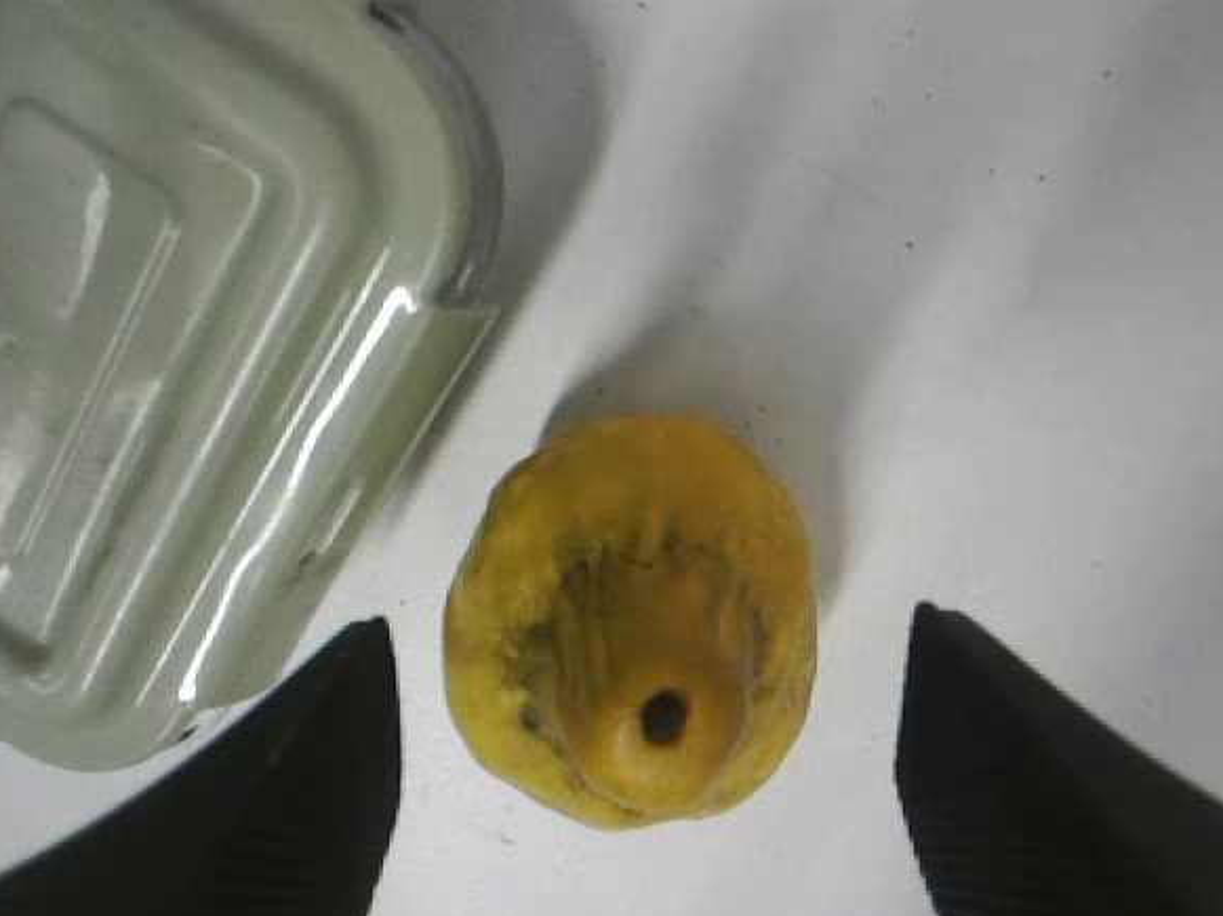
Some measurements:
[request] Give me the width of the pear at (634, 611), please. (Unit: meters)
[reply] about 0.063 m
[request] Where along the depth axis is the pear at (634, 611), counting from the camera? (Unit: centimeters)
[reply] about 13.7 cm
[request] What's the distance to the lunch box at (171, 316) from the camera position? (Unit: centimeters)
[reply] about 15.2 cm
